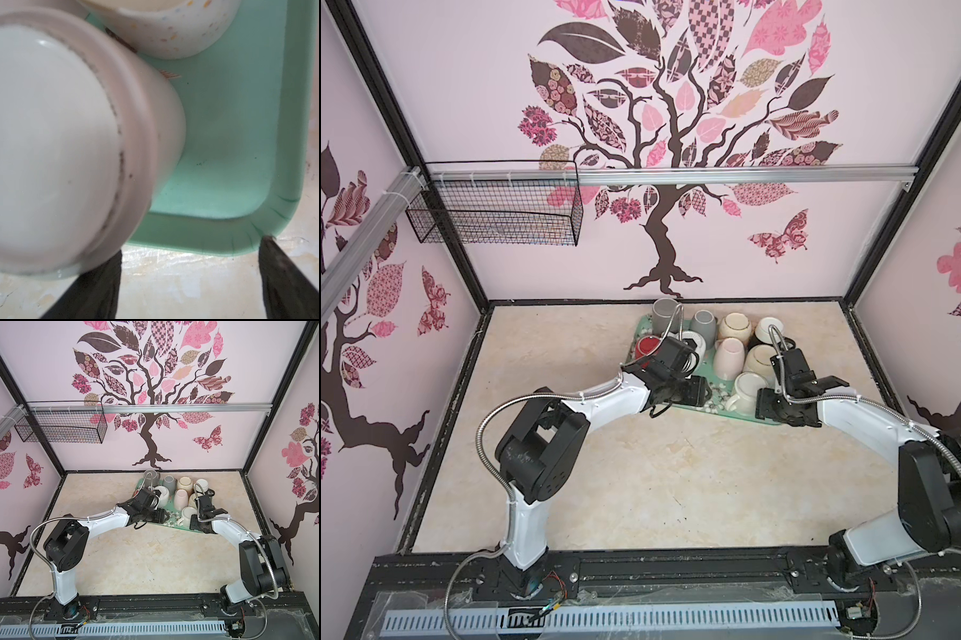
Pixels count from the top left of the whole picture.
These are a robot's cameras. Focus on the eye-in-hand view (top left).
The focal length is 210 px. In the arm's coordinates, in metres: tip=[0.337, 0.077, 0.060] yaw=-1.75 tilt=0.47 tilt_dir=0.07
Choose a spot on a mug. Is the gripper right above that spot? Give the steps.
Mug: at (17, 143)
Where the gripper would land: (200, 209)
Gap right in the image ~ -0.046 m
Gap up in the image ~ 0.047 m
Image right, in the arm's axes = (cos(yaw), sin(yaw)) = (cos(-1.75), sin(-1.75)) = (-0.178, -0.984)
Image up, in the arm's axes = (-sin(yaw), cos(yaw)) = (0.984, -0.178)
Move = gap right * image right + gap up * image up = -0.046 * (-0.178, -0.984) + 0.047 * (0.984, -0.178) = (0.054, 0.037) m
Target = tip + move = (0.337, 0.077) + (0.054, 0.037) = (0.391, 0.114) m
Distance to move = sqrt(0.054**2 + 0.037**2) = 0.065 m
Lined up (within 0.02 m)? 0.065 >= 0.02, so no
